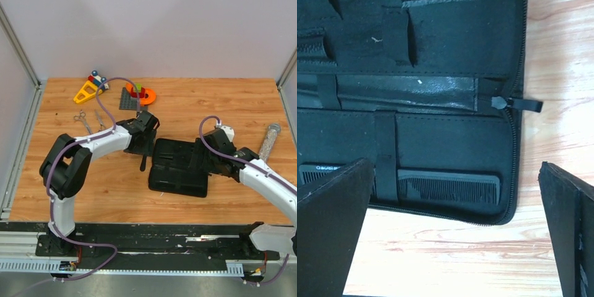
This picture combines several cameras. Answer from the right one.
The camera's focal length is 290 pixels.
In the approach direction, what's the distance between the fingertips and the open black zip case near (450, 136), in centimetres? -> 6.4 cm forward.
